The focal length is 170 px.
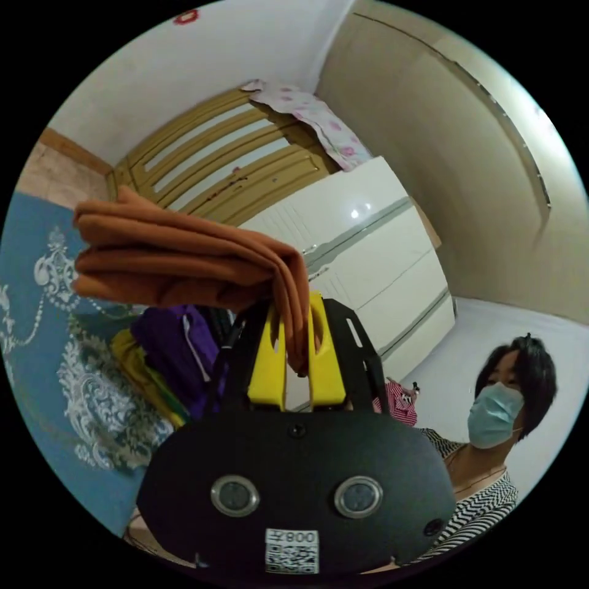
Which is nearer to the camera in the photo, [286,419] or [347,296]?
[286,419]

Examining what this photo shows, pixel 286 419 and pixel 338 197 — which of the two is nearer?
pixel 286 419

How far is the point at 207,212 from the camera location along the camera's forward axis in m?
1.42

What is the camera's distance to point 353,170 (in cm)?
148.1

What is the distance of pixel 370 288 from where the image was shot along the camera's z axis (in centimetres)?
162.7

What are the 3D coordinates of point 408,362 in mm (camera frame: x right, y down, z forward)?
(1472, 816, 1899)

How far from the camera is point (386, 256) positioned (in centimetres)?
161.9

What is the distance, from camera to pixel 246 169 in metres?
1.44

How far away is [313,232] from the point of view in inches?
58.95

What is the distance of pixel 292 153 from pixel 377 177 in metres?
0.98

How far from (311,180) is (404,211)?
3.642 ft

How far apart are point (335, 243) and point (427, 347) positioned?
75.43 inches

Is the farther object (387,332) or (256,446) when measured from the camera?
(387,332)

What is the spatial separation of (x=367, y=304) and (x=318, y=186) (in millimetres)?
1255

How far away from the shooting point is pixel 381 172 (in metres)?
1.53

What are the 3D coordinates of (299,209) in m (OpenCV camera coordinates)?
(0.018, -0.836, 1.462)

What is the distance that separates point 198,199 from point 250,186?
545 millimetres

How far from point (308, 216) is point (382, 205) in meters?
0.86

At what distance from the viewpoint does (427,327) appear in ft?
6.17

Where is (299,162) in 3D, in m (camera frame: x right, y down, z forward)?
(0.021, -1.464, 1.495)

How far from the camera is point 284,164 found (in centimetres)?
148.0
